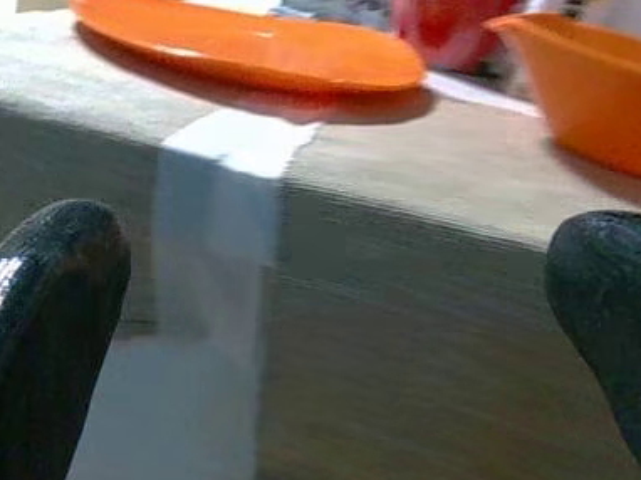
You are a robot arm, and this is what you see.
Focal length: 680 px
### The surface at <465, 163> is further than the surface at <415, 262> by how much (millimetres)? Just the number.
67

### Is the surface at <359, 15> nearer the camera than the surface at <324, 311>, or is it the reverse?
surface at <324, 311>

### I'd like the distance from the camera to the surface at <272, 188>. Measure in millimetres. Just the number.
203

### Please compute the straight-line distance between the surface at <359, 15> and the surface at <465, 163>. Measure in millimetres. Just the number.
345

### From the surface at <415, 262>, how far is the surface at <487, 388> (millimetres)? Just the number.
40

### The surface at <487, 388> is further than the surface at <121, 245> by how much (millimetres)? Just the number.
97

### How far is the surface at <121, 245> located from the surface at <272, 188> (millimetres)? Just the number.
109

